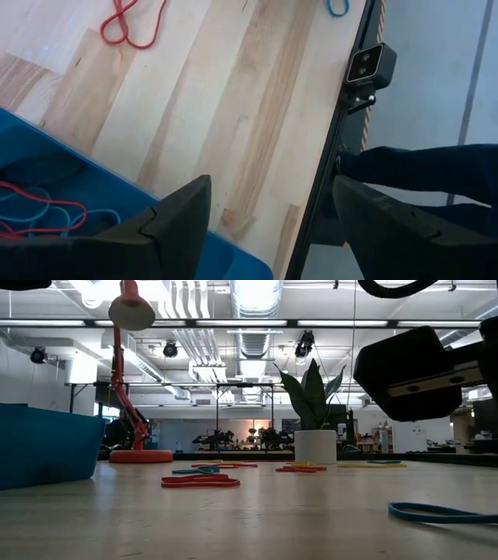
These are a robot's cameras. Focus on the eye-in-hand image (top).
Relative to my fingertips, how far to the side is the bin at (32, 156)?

Left by 0.187 m.

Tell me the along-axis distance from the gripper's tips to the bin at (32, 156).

0.088 m.

